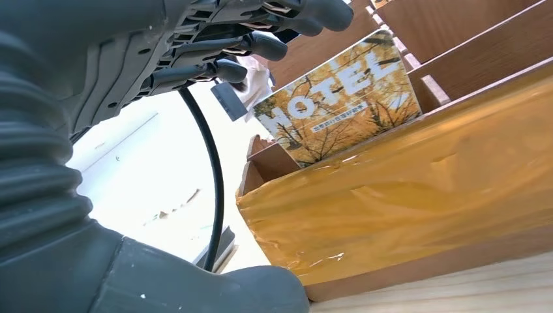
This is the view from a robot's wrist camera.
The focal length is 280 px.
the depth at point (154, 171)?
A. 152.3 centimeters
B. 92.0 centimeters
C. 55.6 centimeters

C

